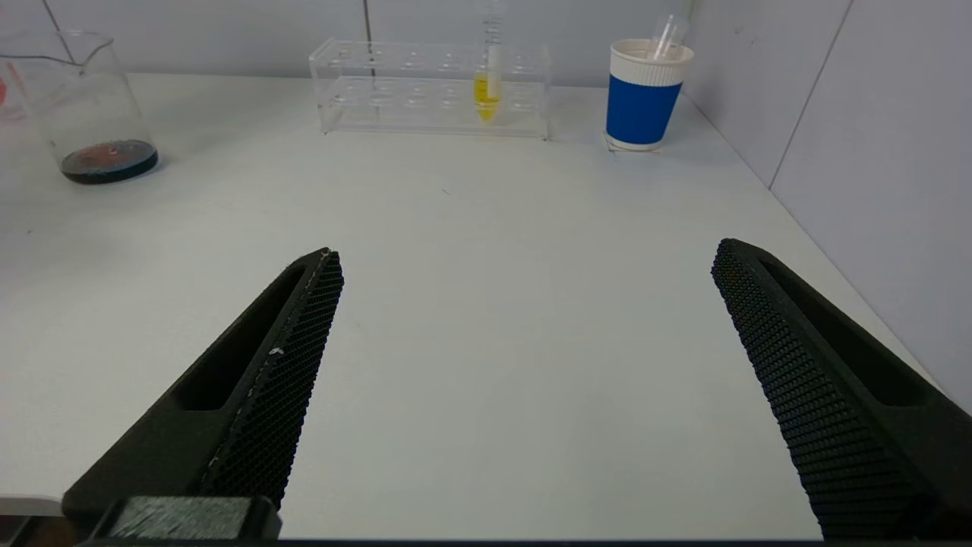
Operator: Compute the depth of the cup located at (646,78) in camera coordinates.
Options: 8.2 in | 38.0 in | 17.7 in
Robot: 17.7 in
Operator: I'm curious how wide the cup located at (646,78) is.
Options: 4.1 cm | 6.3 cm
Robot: 6.3 cm
